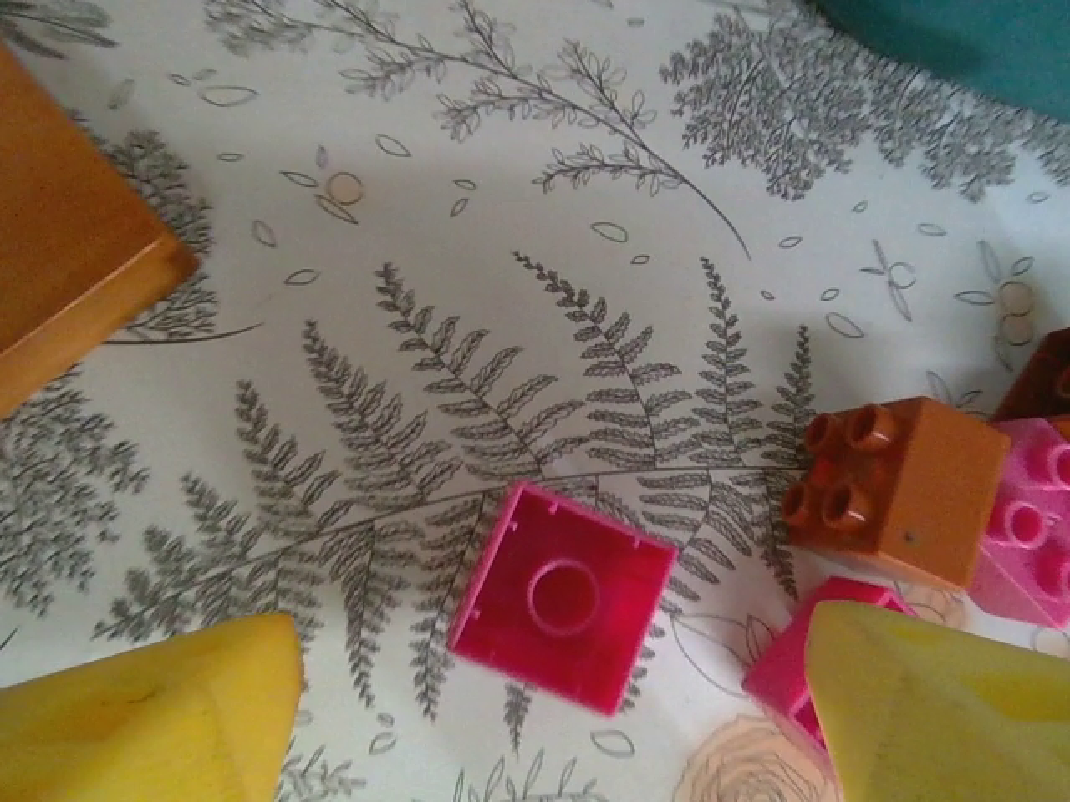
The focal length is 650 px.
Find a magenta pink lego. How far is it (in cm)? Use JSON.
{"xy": [559, 605], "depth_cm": 11.5}
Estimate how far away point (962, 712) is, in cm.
6.1
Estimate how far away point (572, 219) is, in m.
0.147
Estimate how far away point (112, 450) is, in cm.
12.7
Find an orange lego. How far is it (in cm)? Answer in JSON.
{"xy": [896, 493], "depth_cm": 11.6}
